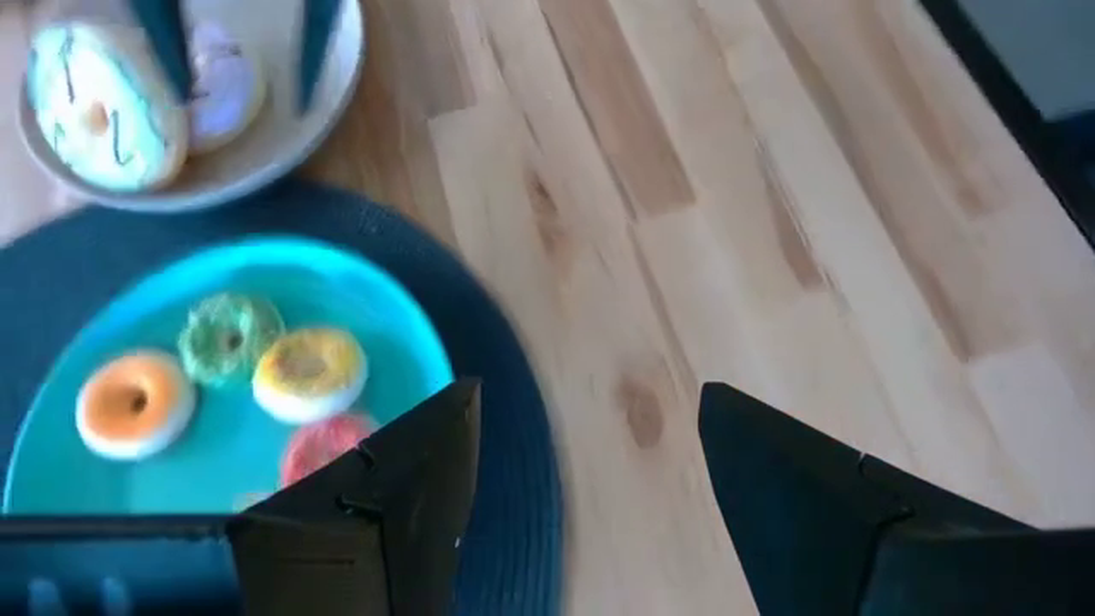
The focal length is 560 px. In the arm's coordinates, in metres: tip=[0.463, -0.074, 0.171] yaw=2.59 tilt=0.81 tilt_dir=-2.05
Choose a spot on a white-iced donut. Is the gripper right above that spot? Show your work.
White-iced donut: at (106, 117)
Where the gripper would land: (601, 509)
Offset right in the picture: about -0.255 m
Offset up in the picture: about 0.192 m
Picture right, in the arm's axes = (cos(yaw), sin(yaw)) = (cos(2.59), sin(2.59)) = (-0.852, 0.524)
Picture up, in the arm's axes = (-sin(yaw), cos(yaw)) = (-0.524, -0.852)
Move = offset right * picture right + offset up * picture up = -0.255 * (-0.852, 0.524) + 0.192 * (-0.524, -0.852) = (0.117, -0.297) m
New position = tip + move = (0.463, -0.074) + (0.117, -0.297) = (0.580, -0.371) m
Length of the move = sqrt(0.117^2 + (-0.297)^2) = 0.319 m
Lined up (within 0.02 m)? 0.319 >= 0.02, so no
